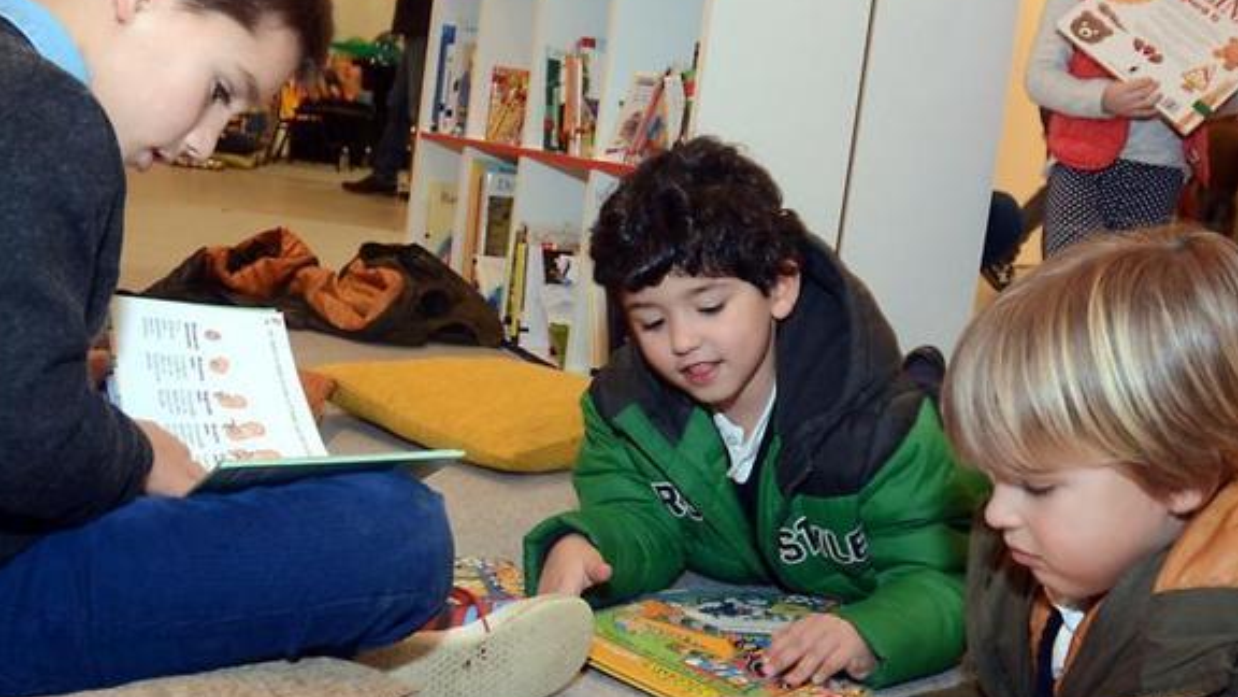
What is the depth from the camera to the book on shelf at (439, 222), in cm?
478.1
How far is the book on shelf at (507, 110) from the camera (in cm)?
434.8
